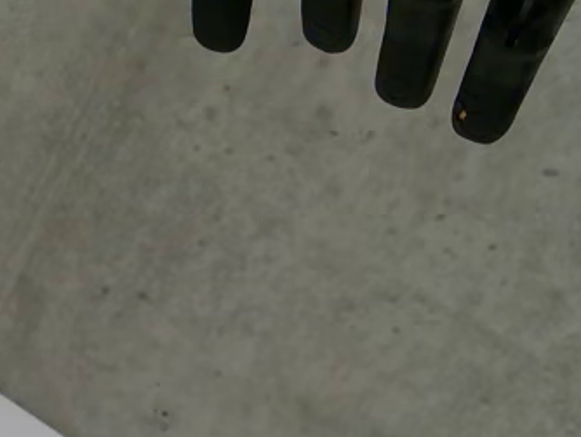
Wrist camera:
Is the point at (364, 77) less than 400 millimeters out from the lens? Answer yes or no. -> No.
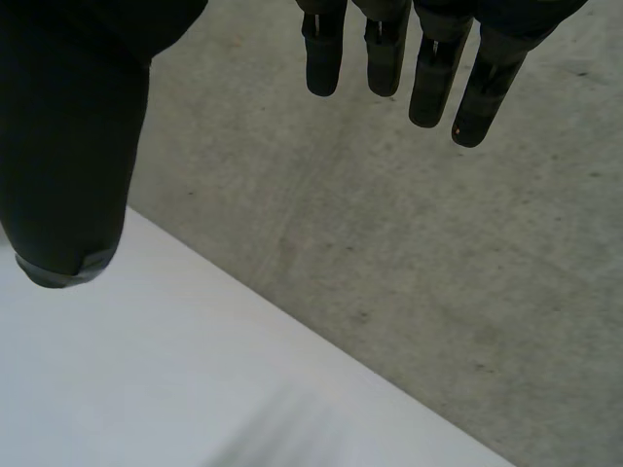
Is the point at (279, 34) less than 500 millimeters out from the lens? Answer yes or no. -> No.
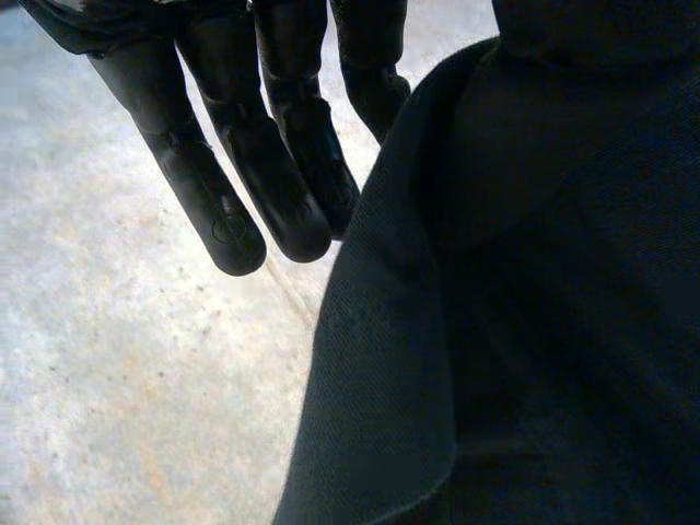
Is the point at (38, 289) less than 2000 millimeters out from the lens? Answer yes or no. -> Yes.
